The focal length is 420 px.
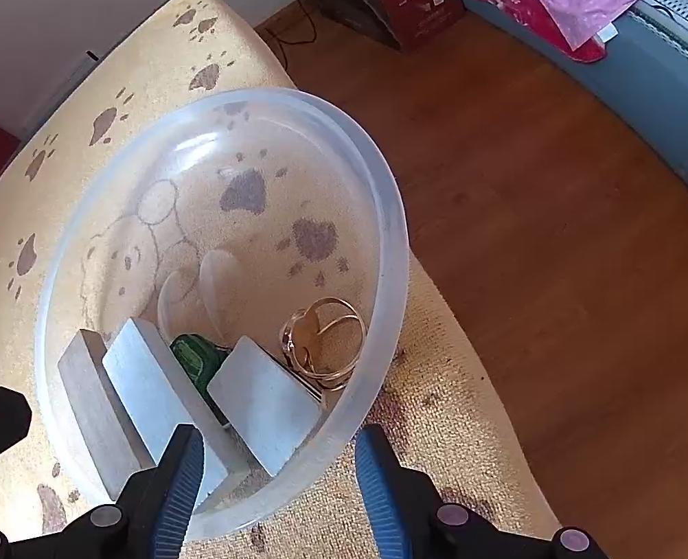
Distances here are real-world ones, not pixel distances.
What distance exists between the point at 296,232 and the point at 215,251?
1.89 inches

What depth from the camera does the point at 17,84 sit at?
1101mm

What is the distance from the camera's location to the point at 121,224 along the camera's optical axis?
10.26 inches

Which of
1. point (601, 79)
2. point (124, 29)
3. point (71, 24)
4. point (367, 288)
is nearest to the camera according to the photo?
point (367, 288)

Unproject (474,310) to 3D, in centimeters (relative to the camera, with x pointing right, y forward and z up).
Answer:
(27.2, 85.3, -6.0)

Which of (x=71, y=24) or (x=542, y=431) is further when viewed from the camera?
(x=71, y=24)

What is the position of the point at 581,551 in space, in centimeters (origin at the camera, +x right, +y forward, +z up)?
(5.1, 6.3, -5.2)

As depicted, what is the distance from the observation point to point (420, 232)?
0.961 meters

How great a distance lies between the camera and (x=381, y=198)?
15.3 cm

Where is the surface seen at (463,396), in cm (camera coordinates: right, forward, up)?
(4.6, 15.0, -4.3)

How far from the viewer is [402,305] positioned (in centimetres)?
13.7

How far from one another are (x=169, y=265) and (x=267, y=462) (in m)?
0.141

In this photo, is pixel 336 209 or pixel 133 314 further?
pixel 133 314

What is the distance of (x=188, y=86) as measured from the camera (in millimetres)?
290

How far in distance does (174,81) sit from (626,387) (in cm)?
86.5

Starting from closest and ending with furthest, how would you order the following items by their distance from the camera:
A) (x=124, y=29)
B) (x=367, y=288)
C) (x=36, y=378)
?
(x=367, y=288) < (x=36, y=378) < (x=124, y=29)

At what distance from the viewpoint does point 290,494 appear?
12.7 centimetres

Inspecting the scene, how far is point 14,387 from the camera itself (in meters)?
0.259

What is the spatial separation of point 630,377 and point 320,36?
4.608ft

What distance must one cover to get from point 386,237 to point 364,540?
0.376 feet

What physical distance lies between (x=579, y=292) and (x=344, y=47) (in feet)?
3.481

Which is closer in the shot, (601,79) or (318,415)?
(318,415)

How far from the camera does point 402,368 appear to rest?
163 mm
